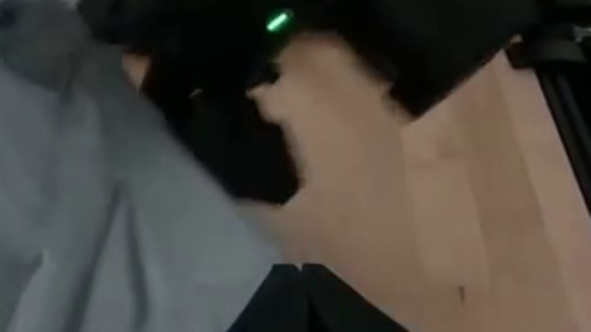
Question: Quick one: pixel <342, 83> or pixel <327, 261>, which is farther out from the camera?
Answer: Pixel <342, 83>.

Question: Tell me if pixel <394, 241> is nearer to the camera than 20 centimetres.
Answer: No.

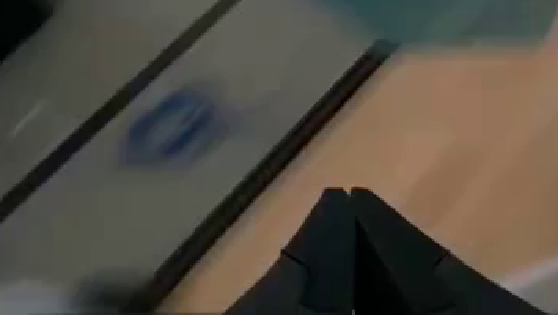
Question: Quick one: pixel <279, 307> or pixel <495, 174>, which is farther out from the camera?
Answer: Pixel <495, 174>.

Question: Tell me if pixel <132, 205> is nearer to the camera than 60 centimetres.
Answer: No.

